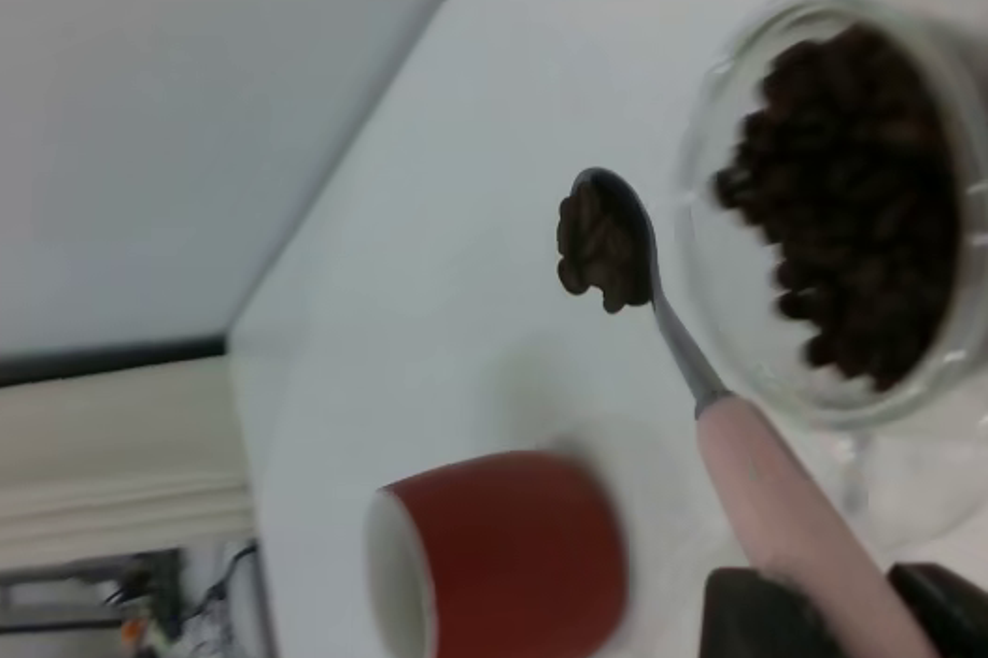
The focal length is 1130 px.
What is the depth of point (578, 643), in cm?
44.7
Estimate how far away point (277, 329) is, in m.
0.89
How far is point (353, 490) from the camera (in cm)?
75.9
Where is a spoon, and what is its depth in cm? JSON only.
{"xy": [794, 537], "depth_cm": 12.4}
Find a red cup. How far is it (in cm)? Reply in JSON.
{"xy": [495, 554], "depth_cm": 42.6}
